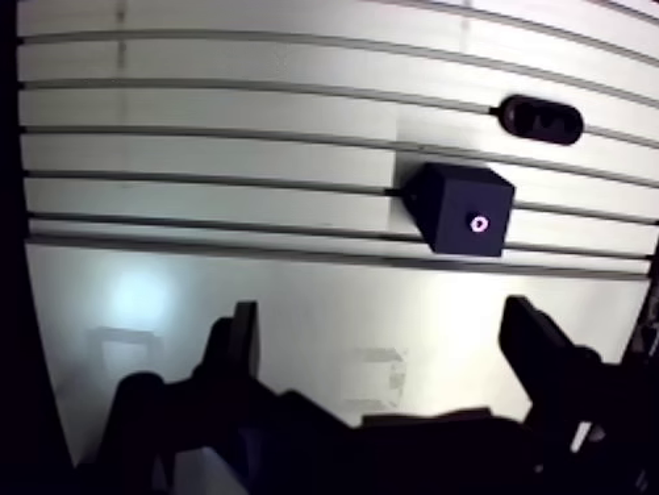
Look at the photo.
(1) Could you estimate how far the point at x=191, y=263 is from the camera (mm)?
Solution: 530
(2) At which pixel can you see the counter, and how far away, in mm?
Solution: x=199, y=184, 508 mm
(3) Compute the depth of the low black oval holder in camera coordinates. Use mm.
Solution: 493
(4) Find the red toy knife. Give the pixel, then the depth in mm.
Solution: no red toy knife in view
